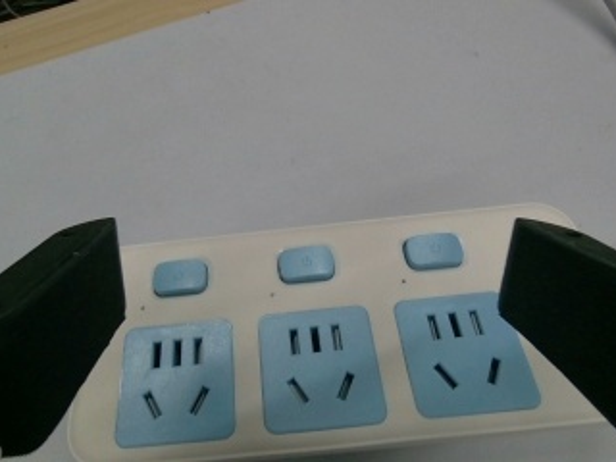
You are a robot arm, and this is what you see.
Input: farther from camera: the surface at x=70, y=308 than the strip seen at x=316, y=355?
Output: No.
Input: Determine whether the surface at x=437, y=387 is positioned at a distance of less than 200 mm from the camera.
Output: Yes.
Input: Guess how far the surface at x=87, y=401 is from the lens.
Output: Roughly 11.7 cm.
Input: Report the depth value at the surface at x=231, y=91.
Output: Roughly 22.3 cm.
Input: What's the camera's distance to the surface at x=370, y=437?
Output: Roughly 11.3 cm.
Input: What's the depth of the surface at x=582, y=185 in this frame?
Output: Roughly 18.8 cm.
